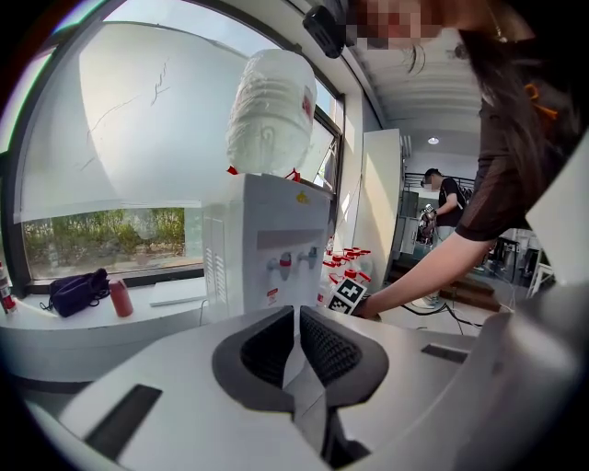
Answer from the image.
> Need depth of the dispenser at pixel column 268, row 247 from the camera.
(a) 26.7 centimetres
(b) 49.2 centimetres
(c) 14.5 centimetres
a
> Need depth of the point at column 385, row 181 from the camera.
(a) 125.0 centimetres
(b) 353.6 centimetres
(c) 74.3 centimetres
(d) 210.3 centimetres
a
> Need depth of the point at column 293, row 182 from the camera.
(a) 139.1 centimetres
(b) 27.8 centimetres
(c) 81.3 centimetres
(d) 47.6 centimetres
b
